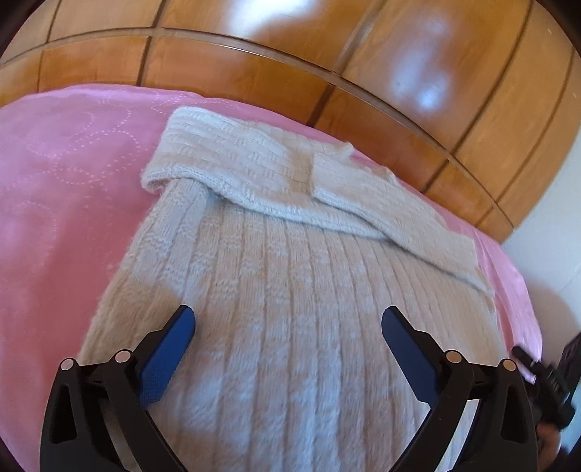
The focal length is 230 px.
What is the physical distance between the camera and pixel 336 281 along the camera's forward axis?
0.168m

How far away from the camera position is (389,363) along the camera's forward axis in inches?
5.14

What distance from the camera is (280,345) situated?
0.116 meters

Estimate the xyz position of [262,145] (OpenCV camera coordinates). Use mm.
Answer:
(-31, -101, 243)

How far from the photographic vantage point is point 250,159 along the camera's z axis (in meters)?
0.217

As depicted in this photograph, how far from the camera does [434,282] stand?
219 mm

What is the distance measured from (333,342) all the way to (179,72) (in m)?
0.521

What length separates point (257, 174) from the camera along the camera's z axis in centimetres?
20.7

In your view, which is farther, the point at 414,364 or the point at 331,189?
the point at 331,189

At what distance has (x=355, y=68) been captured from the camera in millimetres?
373

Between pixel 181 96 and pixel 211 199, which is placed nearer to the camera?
pixel 211 199

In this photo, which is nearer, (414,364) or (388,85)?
(414,364)

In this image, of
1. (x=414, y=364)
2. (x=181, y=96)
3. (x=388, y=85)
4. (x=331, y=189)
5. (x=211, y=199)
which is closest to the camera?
(x=414, y=364)

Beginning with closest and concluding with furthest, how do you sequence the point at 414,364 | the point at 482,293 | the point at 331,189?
the point at 414,364 < the point at 331,189 < the point at 482,293

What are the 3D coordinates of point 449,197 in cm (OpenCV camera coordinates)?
(51.0, -12.6, 61.0)

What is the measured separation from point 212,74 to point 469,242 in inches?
23.09

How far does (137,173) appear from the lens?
170 millimetres

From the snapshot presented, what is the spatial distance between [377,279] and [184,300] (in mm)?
151

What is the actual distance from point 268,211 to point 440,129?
0.543m

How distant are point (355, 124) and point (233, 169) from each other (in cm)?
38.3

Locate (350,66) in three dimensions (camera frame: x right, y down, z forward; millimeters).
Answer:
(123, -346, 370)

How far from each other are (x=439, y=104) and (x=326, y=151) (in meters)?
0.378

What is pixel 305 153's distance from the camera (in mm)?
282
